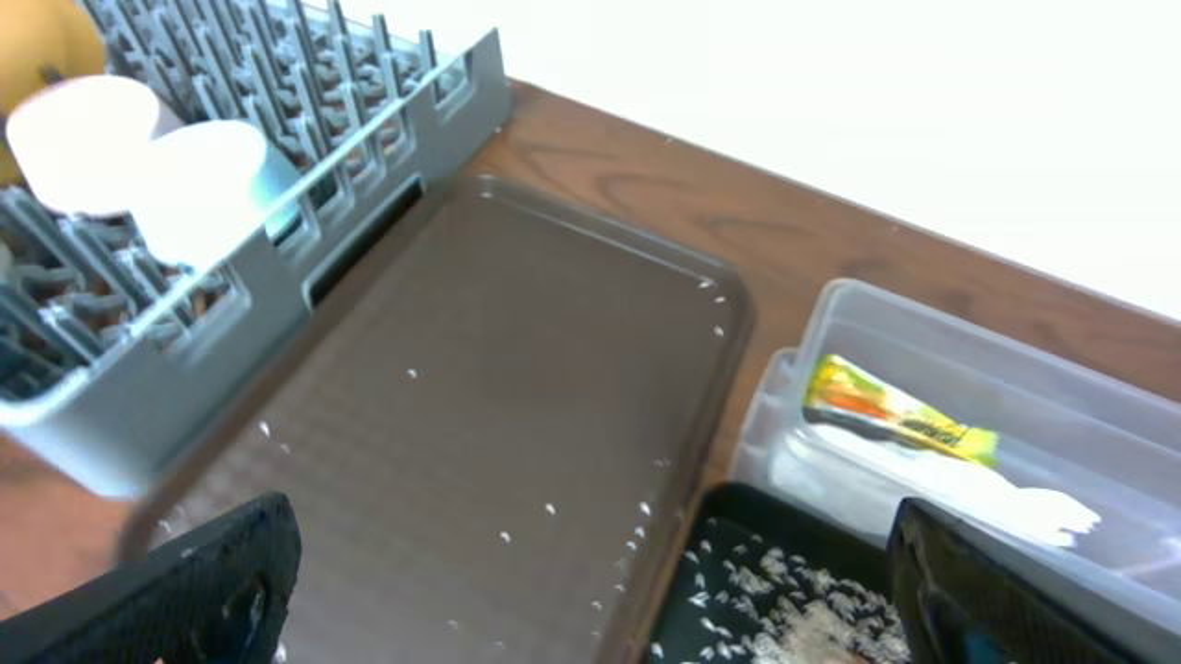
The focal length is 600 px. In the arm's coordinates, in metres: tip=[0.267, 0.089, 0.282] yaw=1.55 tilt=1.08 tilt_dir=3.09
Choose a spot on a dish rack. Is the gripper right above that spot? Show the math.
Dish rack: pixel (137, 338)
Spot straight below the gripper: below the picture
Error right in the picture ≈ -0.243 m
Error up in the picture ≈ 0.166 m
Picture right, in the arm's axes = (cos(yaw), sin(yaw)) = (cos(1.55), sin(1.55)) = (0.021, 1.000)
Picture up, in the arm's axes = (-sin(yaw), cos(yaw)) = (-1.000, 0.021)
Move = error right × picture right + error up × picture up = -0.243 × (0.021, 1.000) + 0.166 × (-1.000, 0.021) = (-0.171, -0.240) m
New position = tip + move = (0.267, 0.089) + (-0.171, -0.240) = (0.096, -0.151) m
Distance to move = √((-0.171)² + (-0.240)²) = 0.295 m
Lined up (within 0.02 m)? 0.295 ≥ 0.02, so no
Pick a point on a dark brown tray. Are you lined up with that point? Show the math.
Dark brown tray: pixel (563, 325)
Spot straight below the gripper: below the picture
Error right in the picture ≈ -0.004 m
Error up in the picture ≈ 0.259 m
Picture right, in the arm's axes = (cos(yaw), sin(yaw)) = (cos(1.55), sin(1.55)) = (0.021, 1.000)
Picture up, in the arm's axes = (-sin(yaw), cos(yaw)) = (-1.000, 0.021)
Move = error right × picture right + error up × picture up = -0.004 × (0.021, 1.000) + 0.259 × (-1.000, 0.021) = (-0.259, 0.001) m
New position = tip + move = (0.267, 0.089) + (-0.259, 0.001) = (0.008, 0.090) m
Distance to move = √((-0.259)² + 0.001²) = 0.259 m
Lined up (within 0.02 m)? 0.259 ≥ 0.02, so no
